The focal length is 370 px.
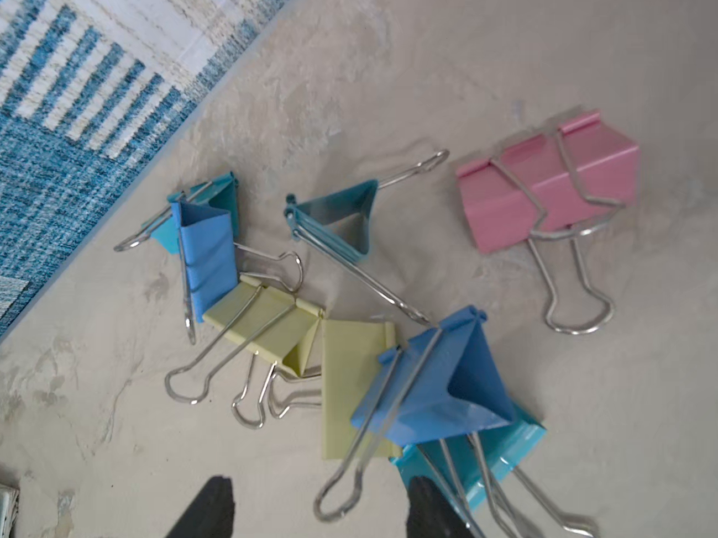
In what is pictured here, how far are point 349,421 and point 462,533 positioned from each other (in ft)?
0.247

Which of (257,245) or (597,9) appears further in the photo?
(257,245)

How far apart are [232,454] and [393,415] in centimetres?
12.4

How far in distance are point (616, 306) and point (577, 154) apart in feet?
0.173

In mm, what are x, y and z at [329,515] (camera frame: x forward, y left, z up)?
(170, 15, -109)

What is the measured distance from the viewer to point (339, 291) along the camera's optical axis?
0.597 feet

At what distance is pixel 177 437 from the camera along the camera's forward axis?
20.9cm

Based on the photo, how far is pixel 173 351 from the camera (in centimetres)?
21.9

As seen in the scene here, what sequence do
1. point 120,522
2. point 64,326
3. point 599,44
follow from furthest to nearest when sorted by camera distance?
point 64,326
point 120,522
point 599,44

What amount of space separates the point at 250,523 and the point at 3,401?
261mm

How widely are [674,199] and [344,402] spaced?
13.5 cm

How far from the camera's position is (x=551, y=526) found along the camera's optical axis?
0.141 metres

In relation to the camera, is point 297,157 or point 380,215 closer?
point 380,215

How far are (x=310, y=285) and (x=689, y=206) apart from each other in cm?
14.7

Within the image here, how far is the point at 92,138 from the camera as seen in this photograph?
240 mm

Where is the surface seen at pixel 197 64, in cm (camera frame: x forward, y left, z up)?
(24.3, 10.8, 12.6)

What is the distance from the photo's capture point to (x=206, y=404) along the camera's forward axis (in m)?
0.205

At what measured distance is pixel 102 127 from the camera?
0.239 m

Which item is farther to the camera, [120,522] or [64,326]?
[64,326]

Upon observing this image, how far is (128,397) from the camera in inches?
8.96

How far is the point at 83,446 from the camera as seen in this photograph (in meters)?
0.237

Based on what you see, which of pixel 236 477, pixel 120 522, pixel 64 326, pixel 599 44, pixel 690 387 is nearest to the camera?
pixel 690 387

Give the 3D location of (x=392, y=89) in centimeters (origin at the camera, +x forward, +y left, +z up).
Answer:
(18.5, -1.4, 7.9)
